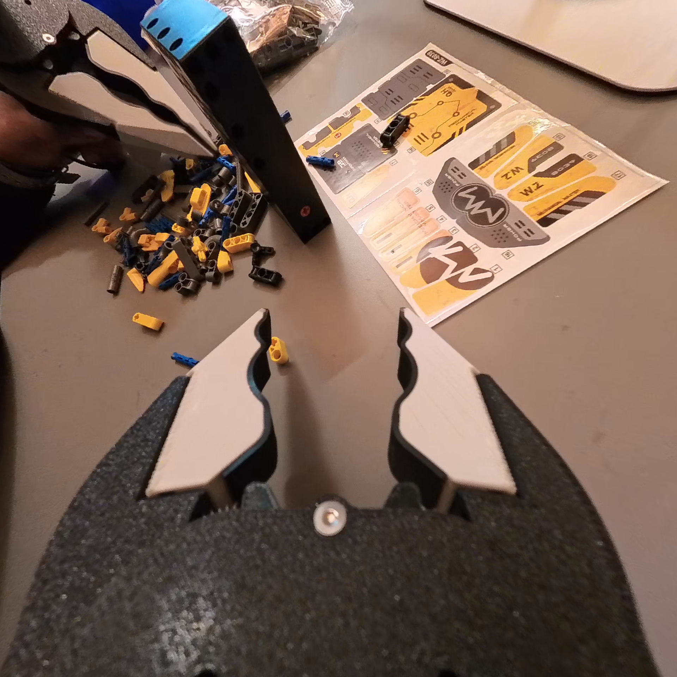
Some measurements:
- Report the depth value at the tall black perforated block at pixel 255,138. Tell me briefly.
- Roughly 12.9cm from the viewpoint.
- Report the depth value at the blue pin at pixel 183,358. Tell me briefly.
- 18.7cm from the camera.
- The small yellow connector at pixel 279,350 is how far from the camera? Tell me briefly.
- I'd estimate 16.3cm.
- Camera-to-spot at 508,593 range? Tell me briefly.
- Its depth is about 4.3cm.
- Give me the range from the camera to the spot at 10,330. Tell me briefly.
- Somewhere near 27.0cm.
